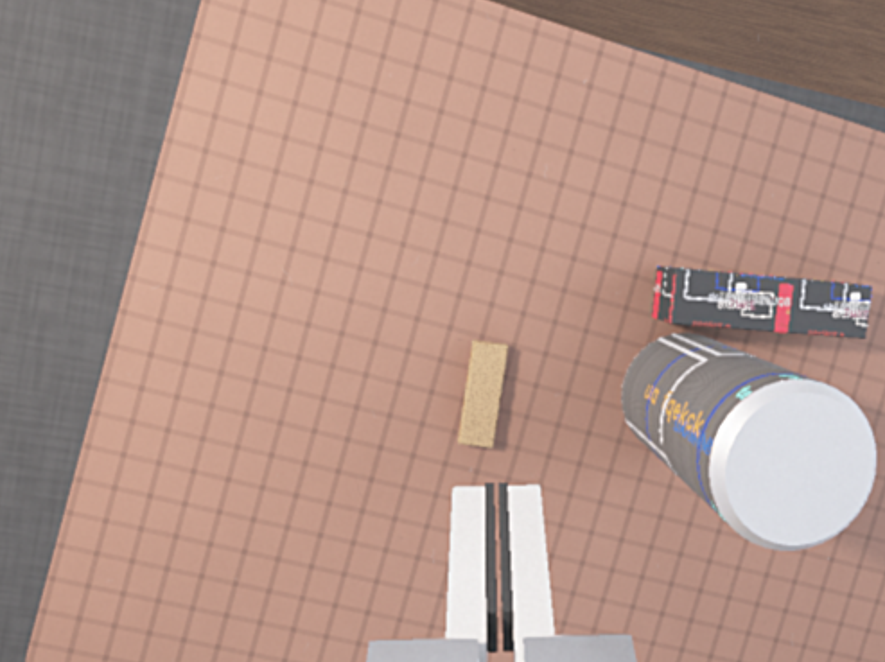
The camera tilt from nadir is 9°.
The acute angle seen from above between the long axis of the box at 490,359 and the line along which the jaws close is 80°.
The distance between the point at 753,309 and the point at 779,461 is 11 cm.
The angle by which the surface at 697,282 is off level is 1°.
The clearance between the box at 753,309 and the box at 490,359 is 8 cm.
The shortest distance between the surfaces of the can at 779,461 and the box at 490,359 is 6 cm.
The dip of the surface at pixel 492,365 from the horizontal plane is 0°.
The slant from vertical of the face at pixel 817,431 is 90°.
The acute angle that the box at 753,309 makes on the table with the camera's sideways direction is 5°.
